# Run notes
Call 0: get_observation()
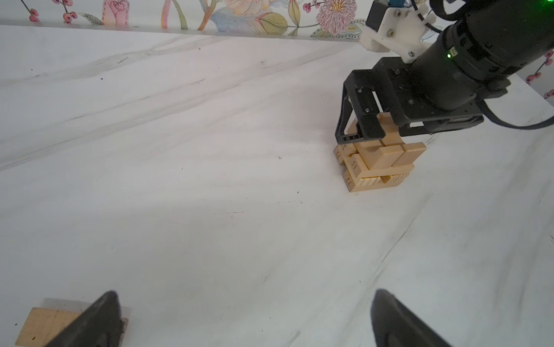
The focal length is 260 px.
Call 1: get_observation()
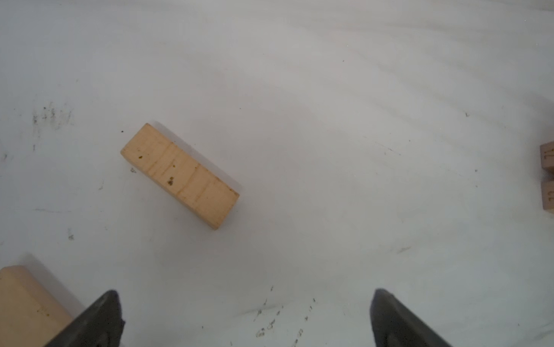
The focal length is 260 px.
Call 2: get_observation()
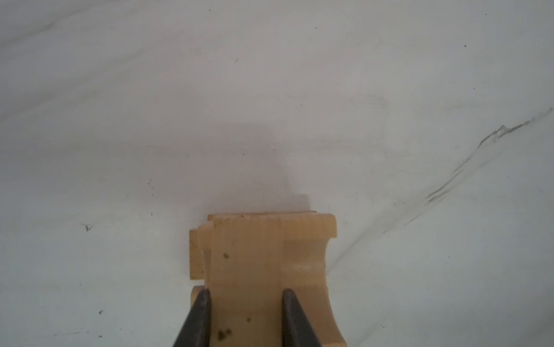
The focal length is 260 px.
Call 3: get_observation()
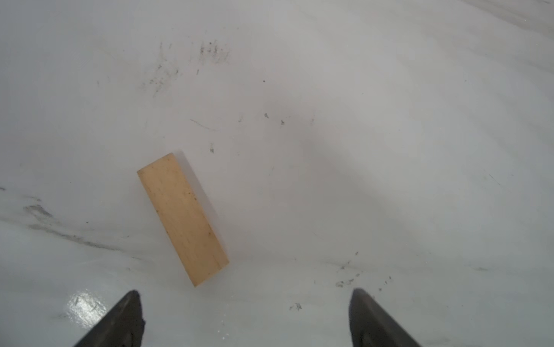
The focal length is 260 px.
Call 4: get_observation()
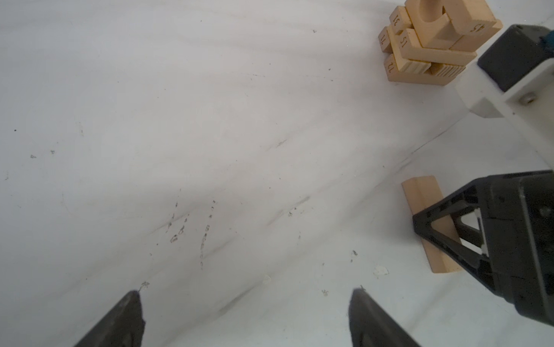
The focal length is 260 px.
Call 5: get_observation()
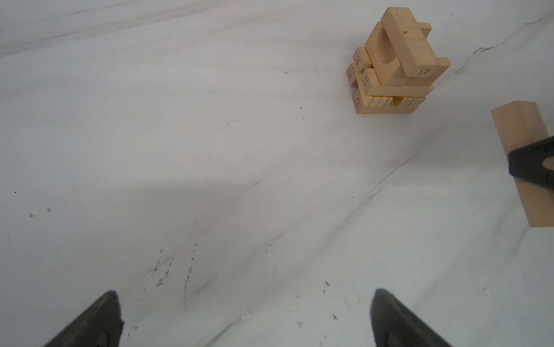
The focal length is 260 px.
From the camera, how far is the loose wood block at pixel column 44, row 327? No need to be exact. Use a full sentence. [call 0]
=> Looking through the camera, the loose wood block at pixel column 44, row 327 is about 19 cm away.
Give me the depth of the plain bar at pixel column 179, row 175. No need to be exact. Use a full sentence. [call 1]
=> The plain bar at pixel column 179, row 175 lies at roughly 15 cm from the camera.
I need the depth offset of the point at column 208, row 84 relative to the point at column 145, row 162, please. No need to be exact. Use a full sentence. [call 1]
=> Along the depth axis, the point at column 208, row 84 lies beyond the point at column 145, row 162 by 4 cm.
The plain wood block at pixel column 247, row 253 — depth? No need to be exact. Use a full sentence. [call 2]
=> The distance from the camera to the plain wood block at pixel column 247, row 253 is 9 cm.
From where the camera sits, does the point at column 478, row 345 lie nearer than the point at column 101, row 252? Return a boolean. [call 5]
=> false
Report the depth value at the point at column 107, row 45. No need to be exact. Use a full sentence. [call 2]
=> From the look of it, the point at column 107, row 45 is 18 cm from the camera.
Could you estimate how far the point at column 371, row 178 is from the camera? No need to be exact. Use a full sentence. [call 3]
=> The point at column 371, row 178 is at a depth of 21 cm.
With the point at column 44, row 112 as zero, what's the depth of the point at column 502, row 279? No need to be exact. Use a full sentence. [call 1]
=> Taking the point at column 44, row 112 as the reference, the point at column 502, row 279 is farther away by 8 cm.
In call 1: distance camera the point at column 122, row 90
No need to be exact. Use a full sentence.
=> The depth of the point at column 122, row 90 is 17 cm.
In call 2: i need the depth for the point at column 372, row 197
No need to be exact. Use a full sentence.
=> The point at column 372, row 197 is at a depth of 21 cm.
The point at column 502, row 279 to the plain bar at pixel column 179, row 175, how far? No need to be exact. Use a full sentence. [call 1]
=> The 3D distance between the point at column 502, row 279 and the plain bar at pixel column 179, row 175 comes to 26 cm.
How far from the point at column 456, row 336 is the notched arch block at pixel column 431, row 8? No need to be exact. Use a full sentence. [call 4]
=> The segment joining the notched arch block at pixel column 431, row 8 and the point at column 456, row 336 has a length of 27 cm.
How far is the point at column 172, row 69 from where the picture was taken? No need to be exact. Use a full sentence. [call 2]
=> The point at column 172, row 69 appears at a camera distance of 19 cm.
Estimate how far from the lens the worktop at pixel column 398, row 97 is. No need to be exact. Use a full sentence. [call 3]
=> In camera coordinates, the worktop at pixel column 398, row 97 has a depth of 23 cm.
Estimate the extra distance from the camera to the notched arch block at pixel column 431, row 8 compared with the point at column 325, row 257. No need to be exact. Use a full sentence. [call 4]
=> How much farther the notched arch block at pixel column 431, row 8 is than the point at column 325, row 257 from the camera: 5 cm.
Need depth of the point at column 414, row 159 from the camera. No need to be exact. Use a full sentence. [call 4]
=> The camera sees the point at column 414, row 159 at a depth of 27 cm.
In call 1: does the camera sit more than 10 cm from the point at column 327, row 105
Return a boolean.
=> true
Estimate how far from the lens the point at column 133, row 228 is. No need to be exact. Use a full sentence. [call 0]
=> The distance from the camera to the point at column 133, row 228 is 26 cm.
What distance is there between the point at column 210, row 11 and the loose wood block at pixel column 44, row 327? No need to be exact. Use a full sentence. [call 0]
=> The straight-line distance between the point at column 210, row 11 and the loose wood block at pixel column 44, row 327 is 52 cm.
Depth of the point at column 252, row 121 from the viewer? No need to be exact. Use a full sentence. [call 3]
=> The point at column 252, row 121 has a depth from the camera of 19 cm.
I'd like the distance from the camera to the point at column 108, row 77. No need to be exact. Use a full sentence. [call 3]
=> The point at column 108, row 77 is at a depth of 17 cm.
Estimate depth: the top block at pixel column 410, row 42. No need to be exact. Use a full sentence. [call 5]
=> Seen from the camera, the top block at pixel column 410, row 42 lies at a depth of 25 cm.
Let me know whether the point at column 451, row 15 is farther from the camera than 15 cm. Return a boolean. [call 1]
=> true
